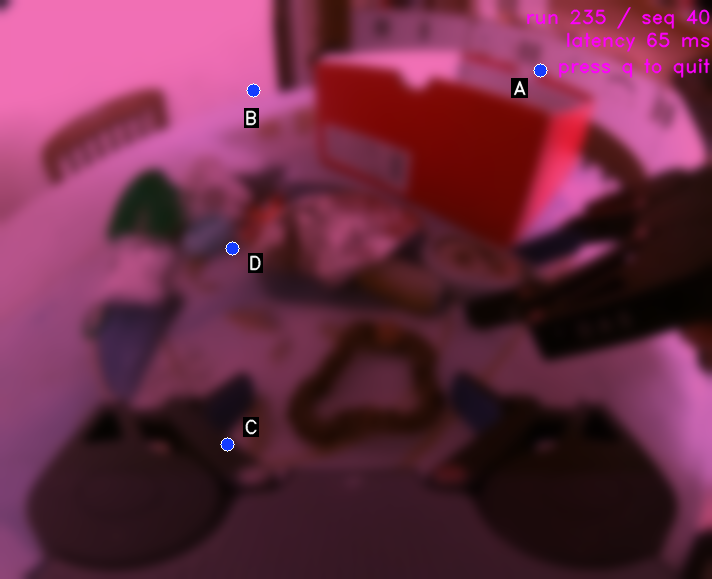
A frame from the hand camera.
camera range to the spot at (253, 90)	41.3 in
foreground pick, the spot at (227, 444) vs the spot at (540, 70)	The spot at (227, 444)
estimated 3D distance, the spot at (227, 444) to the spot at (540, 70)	78.2 in
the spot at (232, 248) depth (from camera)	8.8 in
